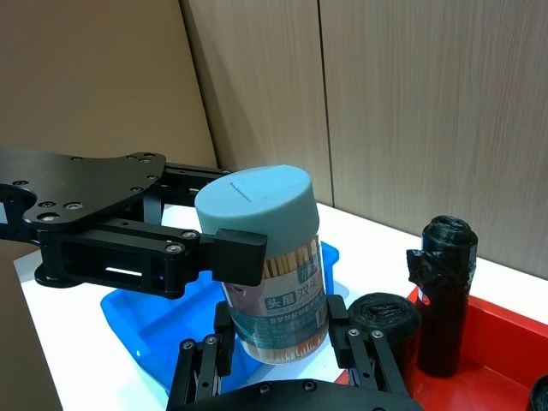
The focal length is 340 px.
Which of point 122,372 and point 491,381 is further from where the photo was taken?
point 122,372

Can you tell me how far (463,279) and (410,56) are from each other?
301mm

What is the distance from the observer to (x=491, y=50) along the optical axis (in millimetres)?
364

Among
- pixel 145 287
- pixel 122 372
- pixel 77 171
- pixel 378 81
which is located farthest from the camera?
pixel 378 81

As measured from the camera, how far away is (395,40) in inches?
17.23

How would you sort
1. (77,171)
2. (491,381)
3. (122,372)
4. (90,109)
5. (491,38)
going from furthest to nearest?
(90,109), (122,372), (491,38), (491,381), (77,171)

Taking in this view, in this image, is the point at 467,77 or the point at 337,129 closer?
the point at 467,77

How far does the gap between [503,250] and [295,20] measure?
45.9 cm

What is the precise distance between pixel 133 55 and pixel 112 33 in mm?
52

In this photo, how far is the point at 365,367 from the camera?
124 mm

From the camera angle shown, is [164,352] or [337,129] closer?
[164,352]

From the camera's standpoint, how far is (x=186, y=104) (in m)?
0.805

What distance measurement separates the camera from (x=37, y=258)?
63.7 centimetres

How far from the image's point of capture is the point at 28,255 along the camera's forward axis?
65.0 cm

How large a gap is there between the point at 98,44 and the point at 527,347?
2.612ft

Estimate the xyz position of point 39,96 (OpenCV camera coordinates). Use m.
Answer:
(-0.428, -0.202, 0.614)

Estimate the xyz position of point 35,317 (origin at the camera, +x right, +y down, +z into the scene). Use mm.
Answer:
(-349, 164, 491)

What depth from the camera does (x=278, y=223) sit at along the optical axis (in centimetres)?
11.5

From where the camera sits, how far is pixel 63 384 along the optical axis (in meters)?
0.384

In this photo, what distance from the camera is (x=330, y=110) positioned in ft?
1.856

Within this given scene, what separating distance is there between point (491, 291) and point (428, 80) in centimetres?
27.8

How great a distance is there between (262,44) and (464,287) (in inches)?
20.91

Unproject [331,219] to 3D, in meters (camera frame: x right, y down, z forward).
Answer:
(0.109, 0.025, 0.623)
